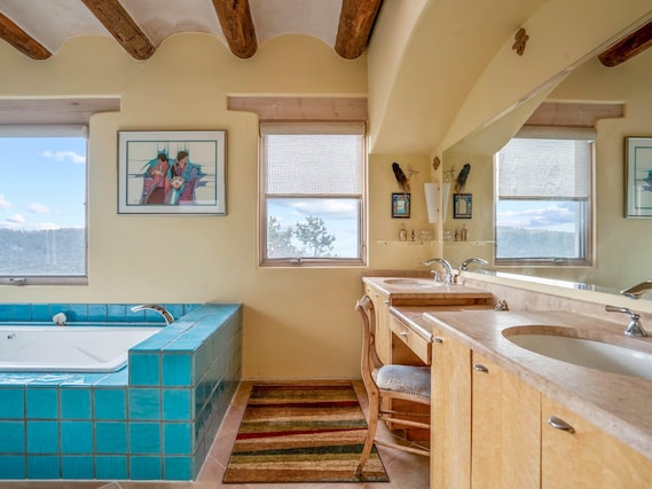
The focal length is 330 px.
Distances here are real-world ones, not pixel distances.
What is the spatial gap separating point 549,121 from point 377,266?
1529mm

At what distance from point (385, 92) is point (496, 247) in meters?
1.20

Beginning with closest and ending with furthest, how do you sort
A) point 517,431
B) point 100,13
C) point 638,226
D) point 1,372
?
point 517,431
point 638,226
point 1,372
point 100,13

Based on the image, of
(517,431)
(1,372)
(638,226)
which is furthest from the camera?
(1,372)

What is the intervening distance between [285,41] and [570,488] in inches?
121

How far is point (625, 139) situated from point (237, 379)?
2.63m

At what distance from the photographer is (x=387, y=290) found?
6.58 ft

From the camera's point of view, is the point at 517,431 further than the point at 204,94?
No

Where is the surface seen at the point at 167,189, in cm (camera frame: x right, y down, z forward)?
(-130, -45, 267)

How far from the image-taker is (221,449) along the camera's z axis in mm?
1834

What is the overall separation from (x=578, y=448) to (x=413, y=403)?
53.3 inches

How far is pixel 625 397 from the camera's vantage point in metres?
0.64

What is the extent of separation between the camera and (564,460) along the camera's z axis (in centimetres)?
72

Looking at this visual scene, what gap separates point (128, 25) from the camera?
7.56 feet

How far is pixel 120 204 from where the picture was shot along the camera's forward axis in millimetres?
2656

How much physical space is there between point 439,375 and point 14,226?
3.46 metres

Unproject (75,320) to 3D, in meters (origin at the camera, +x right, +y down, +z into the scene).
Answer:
(-2.06, 0.62, 2.65)

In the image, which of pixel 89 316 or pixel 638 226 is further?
pixel 89 316

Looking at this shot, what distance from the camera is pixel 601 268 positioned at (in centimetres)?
131

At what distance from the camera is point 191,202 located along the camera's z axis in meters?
2.68

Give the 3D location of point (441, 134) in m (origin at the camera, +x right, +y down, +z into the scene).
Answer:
(0.85, -0.81, 2.51)

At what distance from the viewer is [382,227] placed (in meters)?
2.78
